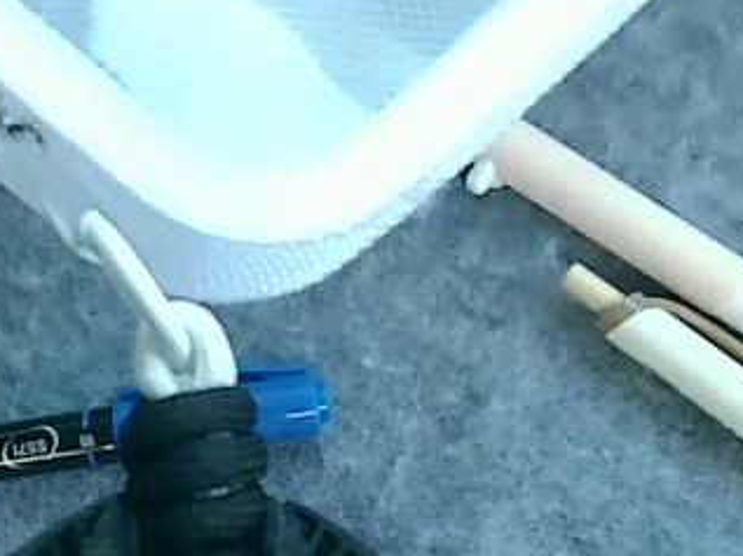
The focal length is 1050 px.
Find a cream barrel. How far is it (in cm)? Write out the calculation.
Pixel: (641, 238)
Edges: (632, 266), (664, 206)
Size in the image = √((664 - 632)² + (266 - 206)²) = 68 px
Physical size ≈ 1.2 cm
Distance = focal length × physical size / size in the image = 1050 × 1.2 / 68 = 18.5 cm
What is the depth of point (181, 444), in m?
0.122
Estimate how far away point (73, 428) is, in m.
0.193
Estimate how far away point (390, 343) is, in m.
0.203
